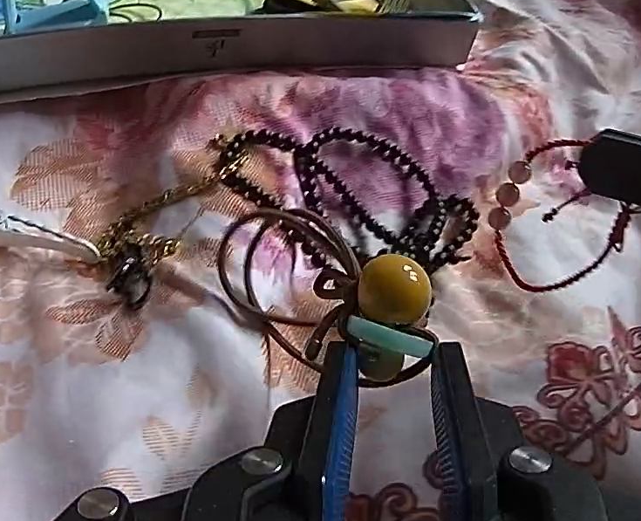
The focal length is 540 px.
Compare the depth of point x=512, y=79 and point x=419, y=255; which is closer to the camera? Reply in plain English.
The nearer to the camera, of point x=512, y=79 and point x=419, y=255, is point x=419, y=255.
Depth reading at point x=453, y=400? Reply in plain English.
The scene depth at point x=453, y=400 is 98 millimetres.
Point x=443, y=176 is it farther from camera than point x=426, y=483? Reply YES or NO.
YES
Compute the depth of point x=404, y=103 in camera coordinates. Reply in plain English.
Along the camera's viewing axis, point x=404, y=103 is 255 millimetres out.
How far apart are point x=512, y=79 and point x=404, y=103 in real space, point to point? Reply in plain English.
Taking depth into account, point x=512, y=79 and point x=404, y=103 are 99 millimetres apart.
